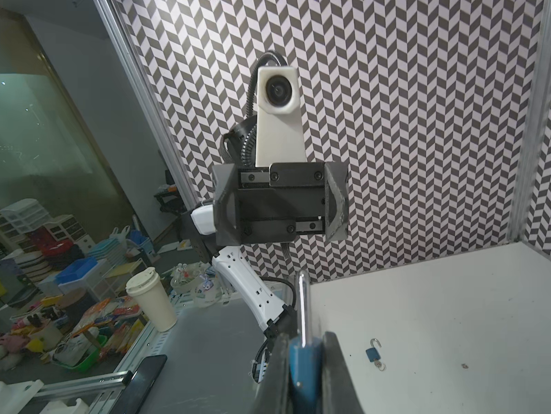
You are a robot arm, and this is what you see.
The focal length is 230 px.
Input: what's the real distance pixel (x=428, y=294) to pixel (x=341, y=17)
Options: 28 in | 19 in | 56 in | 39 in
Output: 28 in
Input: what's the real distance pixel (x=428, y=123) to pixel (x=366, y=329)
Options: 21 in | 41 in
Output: 21 in
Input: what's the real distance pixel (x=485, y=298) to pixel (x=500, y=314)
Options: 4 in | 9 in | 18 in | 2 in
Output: 2 in
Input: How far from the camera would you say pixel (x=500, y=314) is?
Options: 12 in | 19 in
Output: 19 in
